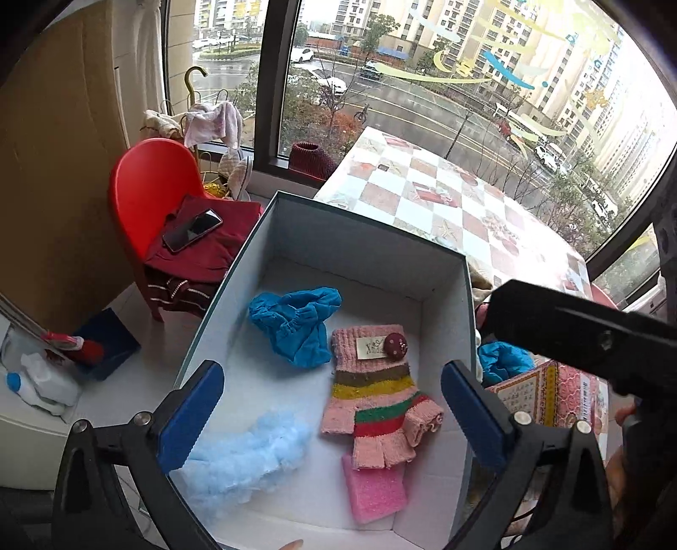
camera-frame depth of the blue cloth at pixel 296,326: 22 cm.
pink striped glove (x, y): 372,398
